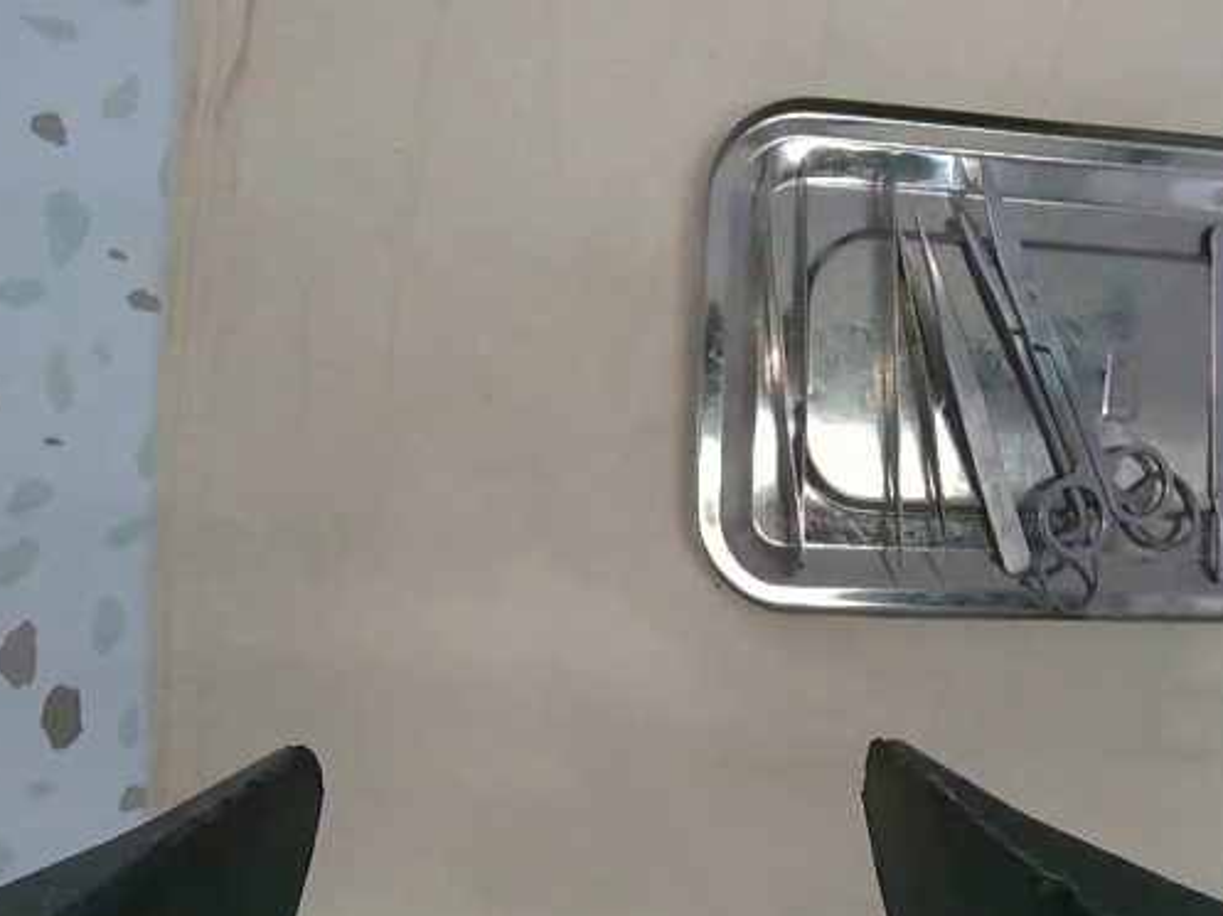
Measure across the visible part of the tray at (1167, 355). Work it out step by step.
Actual size ~ 16.6 cm
Edges: (1017, 615), (1057, 127)
Size in pixels = sqrt((1057 - 1017)**2 + (615 - 127)**2) = 490 px
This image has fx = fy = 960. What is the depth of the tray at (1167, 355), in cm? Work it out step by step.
Distance from the camera = focal length * actual size / size in pixels = 960 * 16.6 / 490 = 32.5 cm
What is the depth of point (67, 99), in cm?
28.5
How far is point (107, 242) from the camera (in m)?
0.290
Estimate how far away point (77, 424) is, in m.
0.293
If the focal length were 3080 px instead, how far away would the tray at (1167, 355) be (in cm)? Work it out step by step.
Distance from the camera = focal length * actual size / size in pixels = 3080 * 16.6 / 490 = 104.3 cm
